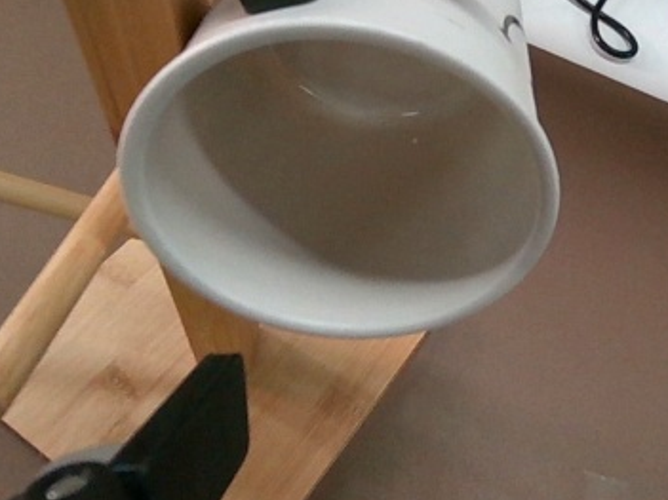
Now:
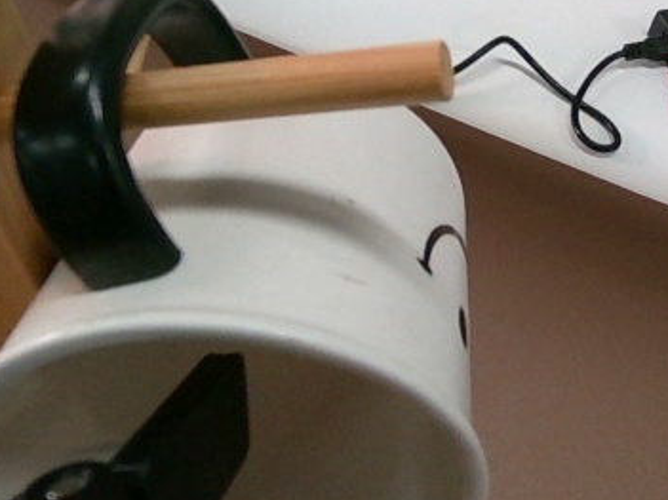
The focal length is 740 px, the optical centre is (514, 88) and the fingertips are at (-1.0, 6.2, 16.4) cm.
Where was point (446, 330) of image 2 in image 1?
[523, 76]
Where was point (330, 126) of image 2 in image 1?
out of view
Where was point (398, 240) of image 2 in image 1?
[484, 9]
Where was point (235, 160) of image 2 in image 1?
out of view
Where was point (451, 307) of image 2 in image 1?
[524, 69]
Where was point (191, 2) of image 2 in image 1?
out of view
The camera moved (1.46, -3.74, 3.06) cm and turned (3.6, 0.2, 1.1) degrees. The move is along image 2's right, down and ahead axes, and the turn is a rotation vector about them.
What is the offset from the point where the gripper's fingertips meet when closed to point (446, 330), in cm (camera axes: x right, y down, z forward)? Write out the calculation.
Same point in image 1: (523, 76)
Lens distortion: small
Without the rotation = (523, 76) rotated by (-3.6, -0.2, -1.1) degrees = (521, 122)
Shift in y = 122 − 330 = -208 px
Pixels from centre = 122 − 88 = 34 px
Depth = (focal length × move down − pixels from centre × move ahead) / shift = (740 × (-3.74) − 34 × 3.06) / (-208) = (-2767.6 − 104.04) / (-208) = -2871.64 / (-208) = 13.8 cm
Right of the camera = (x − centre x) × depth / focal length = (446 − 514) × 13.8 / 740 = -1.3 cm
Down from the camera = (y − centre y) × depth / focal length = (330 − 88) × 13.8 / 740 = 4.5 cm
From the fingertips = (right, down, depth) − fingertips = (-1.3, 4.5, 13.8) − (-1.0, 6.2, 16.4) = (-0.3, -1.7, -2.6) cm
Would closing now pinch that exact spot? no
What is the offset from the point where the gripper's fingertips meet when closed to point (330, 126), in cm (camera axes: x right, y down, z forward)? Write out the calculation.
Same point in image 1: out of view, so can't triangulate
Estimated depth ≈ 16.1 cm
Right of the camera = (x − centre x) × depth / focal length = (330 − 514) × 16.1 / 740 = -4.0 cm
Down from the camera = (y − centre y) × depth / focal length = (126 − 88) × 16.1 / 740 = 0.8 cm
From the fingertips = (right, down, depth) − fingertips = (-4.0, 0.8, 16.1) − (-1.0, 6.2, 16.4) = (-3.0, -5.4, -0.3) cm
Would closing now pinch that exact spot? no
